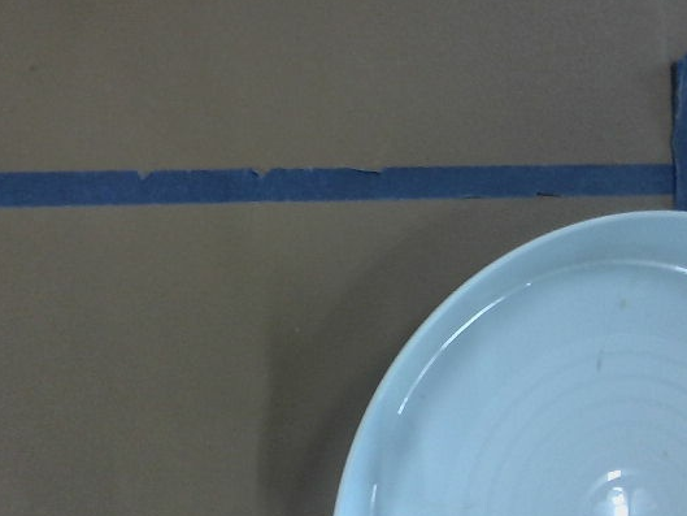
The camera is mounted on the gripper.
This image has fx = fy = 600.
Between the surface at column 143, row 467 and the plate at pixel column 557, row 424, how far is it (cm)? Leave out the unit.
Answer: 11.9
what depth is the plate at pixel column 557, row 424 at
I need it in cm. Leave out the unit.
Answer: 17.8
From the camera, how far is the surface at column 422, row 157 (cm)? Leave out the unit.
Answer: 18.1
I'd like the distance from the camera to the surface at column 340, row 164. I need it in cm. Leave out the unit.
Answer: 17.8
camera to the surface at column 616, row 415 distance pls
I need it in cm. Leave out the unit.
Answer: 18.1
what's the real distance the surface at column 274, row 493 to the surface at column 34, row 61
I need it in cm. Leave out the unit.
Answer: 13.9
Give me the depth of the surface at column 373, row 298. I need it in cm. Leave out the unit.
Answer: 17.9
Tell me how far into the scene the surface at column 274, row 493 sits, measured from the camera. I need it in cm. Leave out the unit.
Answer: 17.4
